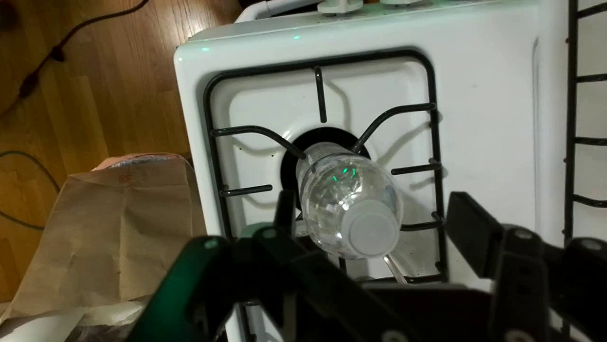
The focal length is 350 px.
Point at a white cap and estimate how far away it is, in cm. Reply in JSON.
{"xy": [370, 224], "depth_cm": 17.5}
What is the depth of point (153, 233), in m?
0.541
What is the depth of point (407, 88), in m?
0.361
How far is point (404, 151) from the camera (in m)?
0.374
